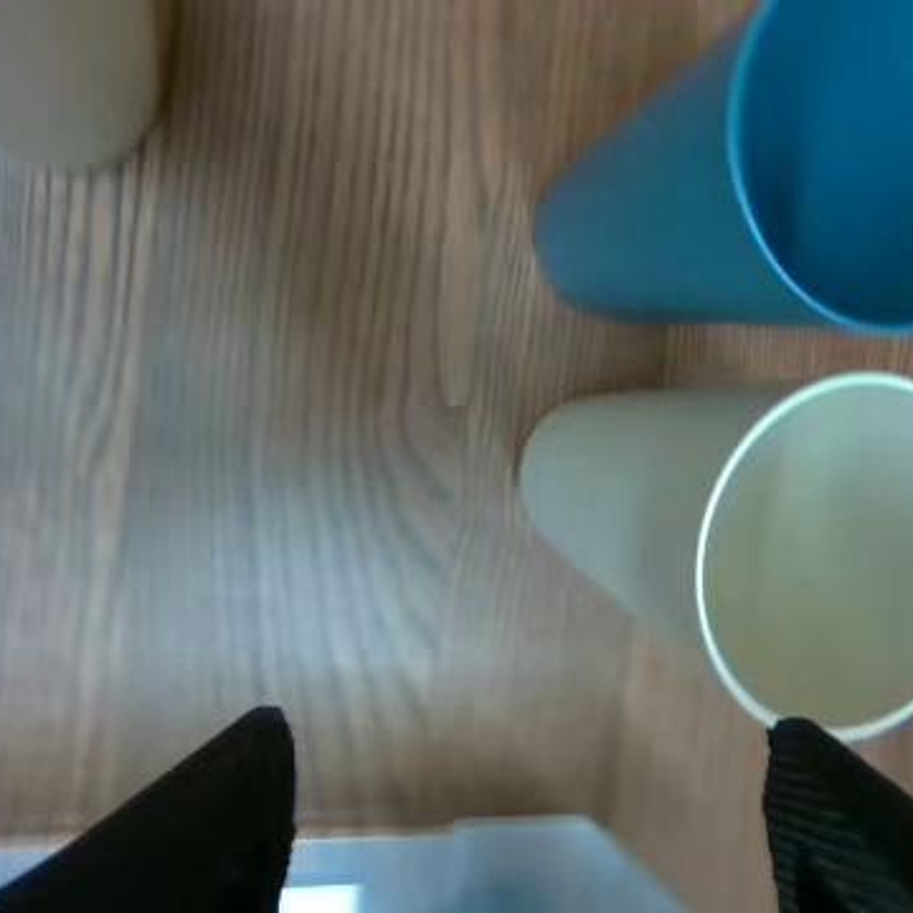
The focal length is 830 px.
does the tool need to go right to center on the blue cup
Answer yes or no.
Yes
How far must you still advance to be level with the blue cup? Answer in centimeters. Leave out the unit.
21.8
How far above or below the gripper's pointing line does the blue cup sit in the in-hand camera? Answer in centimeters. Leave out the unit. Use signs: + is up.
3.1
